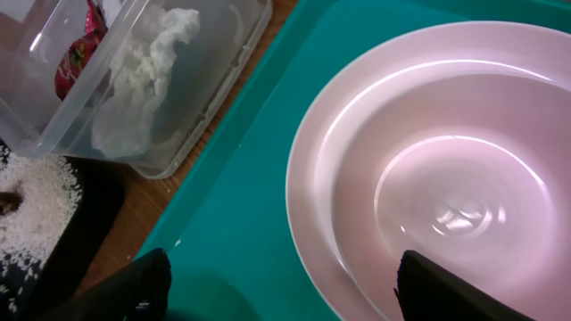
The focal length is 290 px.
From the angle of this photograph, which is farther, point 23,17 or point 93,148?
point 23,17

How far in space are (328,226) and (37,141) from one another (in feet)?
0.575

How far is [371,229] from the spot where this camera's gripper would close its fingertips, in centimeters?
10.1

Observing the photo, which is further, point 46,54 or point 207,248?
point 46,54

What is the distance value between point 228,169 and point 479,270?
0.175 metres

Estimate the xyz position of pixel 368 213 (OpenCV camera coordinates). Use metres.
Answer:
(0.054, 0.034, 0.182)

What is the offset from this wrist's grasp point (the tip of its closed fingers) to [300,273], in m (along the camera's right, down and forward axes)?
(0.012, 0.041, 0.097)

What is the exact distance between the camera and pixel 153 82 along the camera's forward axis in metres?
0.208

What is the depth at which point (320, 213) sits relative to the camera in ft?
0.619

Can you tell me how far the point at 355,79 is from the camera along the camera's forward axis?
19.2cm

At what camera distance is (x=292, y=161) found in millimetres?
185

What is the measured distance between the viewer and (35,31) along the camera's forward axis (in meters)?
0.369

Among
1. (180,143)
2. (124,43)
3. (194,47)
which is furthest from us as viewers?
(180,143)

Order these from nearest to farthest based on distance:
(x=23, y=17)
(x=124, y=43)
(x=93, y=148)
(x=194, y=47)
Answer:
1. (x=124, y=43)
2. (x=93, y=148)
3. (x=194, y=47)
4. (x=23, y=17)

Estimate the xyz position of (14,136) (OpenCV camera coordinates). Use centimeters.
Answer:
(-14.9, -1.2, 15.9)

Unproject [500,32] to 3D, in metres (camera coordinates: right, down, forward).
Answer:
(0.126, -0.073, 0.165)

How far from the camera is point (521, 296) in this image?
5.71 inches

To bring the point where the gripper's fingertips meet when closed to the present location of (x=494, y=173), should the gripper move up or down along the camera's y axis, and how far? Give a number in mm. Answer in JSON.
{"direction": "up", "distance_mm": 27}

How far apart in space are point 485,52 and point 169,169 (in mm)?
241

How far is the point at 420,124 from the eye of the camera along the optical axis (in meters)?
0.182

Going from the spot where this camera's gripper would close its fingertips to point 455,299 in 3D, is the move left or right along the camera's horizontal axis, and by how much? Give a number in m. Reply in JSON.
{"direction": "right", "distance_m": 0.039}

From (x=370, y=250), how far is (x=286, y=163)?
0.082 meters

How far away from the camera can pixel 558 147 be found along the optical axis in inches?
5.98

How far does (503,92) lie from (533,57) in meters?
0.022

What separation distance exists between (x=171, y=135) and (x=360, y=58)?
6.17 inches

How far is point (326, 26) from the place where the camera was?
0.225 metres
